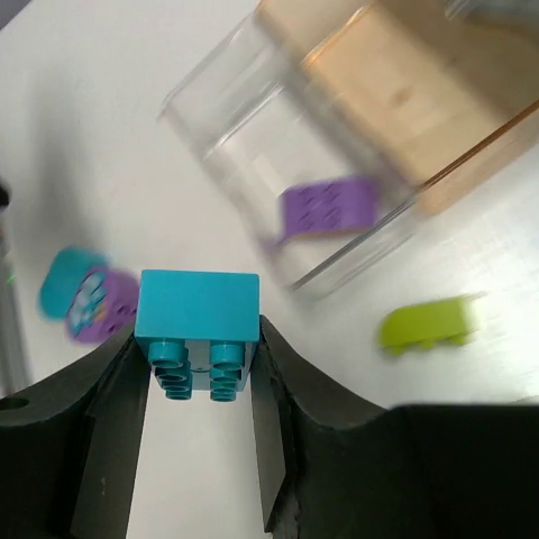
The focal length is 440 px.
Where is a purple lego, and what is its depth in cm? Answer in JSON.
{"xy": [334, 207], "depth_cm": 27.1}
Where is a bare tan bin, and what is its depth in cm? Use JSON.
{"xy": [453, 96], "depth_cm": 27.1}
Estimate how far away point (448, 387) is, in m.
0.246
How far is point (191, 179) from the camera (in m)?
0.353
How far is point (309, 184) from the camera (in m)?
0.305
